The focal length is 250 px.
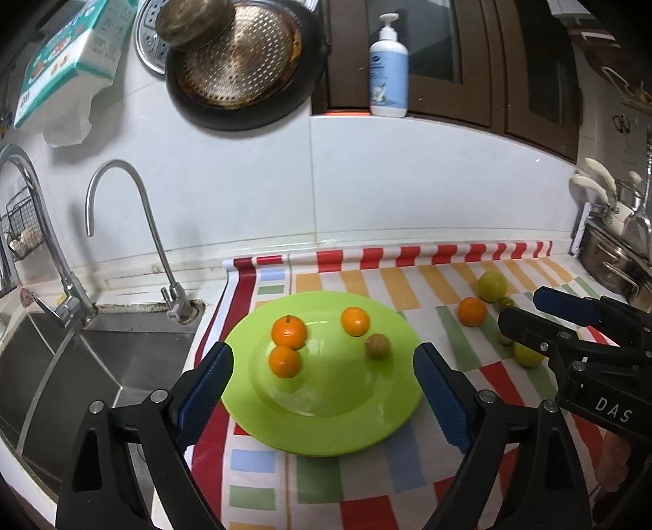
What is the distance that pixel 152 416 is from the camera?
57 mm

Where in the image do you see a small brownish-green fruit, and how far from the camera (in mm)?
(377,346), 253 mm

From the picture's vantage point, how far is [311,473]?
0.16 meters

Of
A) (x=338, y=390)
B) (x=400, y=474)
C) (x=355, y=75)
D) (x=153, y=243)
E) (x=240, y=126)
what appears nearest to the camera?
(x=400, y=474)

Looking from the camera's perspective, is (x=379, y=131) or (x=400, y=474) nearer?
(x=400, y=474)

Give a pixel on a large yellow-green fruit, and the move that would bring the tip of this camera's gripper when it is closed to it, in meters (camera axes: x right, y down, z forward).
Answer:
(492, 285), offset (0.253, -0.023, 0.182)

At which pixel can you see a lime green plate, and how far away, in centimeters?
(326, 424), 19.5 centimeters

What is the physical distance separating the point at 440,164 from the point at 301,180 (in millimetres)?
228

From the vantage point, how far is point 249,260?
1.282 feet

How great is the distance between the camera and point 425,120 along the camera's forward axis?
32.8 cm

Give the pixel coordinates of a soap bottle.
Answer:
[388, 65]

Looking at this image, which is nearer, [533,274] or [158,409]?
[158,409]

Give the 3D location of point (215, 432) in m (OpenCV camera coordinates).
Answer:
(-0.104, 0.150, 0.192)

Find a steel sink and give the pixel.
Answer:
[102, 367]

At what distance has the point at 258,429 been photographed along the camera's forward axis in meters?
0.18

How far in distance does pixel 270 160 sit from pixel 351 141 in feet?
0.40

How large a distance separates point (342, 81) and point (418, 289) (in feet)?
1.20

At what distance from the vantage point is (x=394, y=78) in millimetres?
273

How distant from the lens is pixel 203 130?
11.43 inches

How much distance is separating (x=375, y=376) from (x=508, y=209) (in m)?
0.43

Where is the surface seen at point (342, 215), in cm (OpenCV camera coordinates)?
(3.1, -9.9, 39.1)

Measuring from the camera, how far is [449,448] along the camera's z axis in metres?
0.17
